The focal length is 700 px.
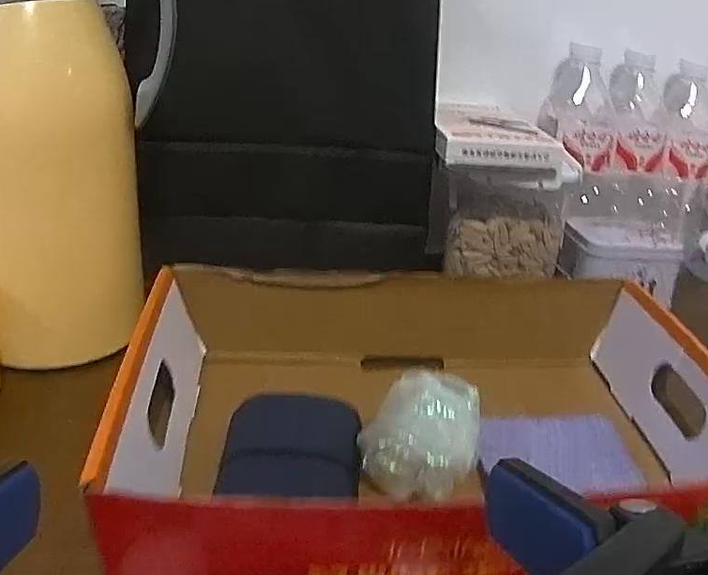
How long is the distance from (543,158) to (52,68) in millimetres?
364

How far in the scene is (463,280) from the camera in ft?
1.546

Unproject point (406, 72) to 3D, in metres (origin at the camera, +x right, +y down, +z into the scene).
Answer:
(0.044, -0.169, 0.537)

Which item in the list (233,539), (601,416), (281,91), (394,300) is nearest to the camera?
(233,539)

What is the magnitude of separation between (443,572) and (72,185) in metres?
0.321

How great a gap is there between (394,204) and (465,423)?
0.269 metres

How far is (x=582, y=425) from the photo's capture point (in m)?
0.423

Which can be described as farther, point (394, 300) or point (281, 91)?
point (281, 91)

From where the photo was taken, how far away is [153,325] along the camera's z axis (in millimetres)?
382

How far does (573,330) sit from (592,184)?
0.216m

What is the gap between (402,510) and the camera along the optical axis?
256 mm

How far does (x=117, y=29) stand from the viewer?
20.82 inches

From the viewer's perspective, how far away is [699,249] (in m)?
0.713

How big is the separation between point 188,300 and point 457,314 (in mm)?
183

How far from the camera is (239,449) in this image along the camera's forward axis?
348 mm

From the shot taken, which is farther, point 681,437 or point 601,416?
point 601,416

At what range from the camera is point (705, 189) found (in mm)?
672

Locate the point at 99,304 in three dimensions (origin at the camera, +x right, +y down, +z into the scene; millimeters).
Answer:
(-173, 11, 457)

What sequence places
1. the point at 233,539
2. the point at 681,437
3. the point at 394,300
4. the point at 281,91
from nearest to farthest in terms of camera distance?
the point at 233,539 → the point at 681,437 → the point at 394,300 → the point at 281,91

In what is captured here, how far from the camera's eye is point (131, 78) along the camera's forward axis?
533 mm

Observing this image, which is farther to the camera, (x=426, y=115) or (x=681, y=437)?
(x=426, y=115)

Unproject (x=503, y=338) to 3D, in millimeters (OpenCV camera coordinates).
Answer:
(107, 36, 493)

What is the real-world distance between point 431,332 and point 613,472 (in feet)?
0.535
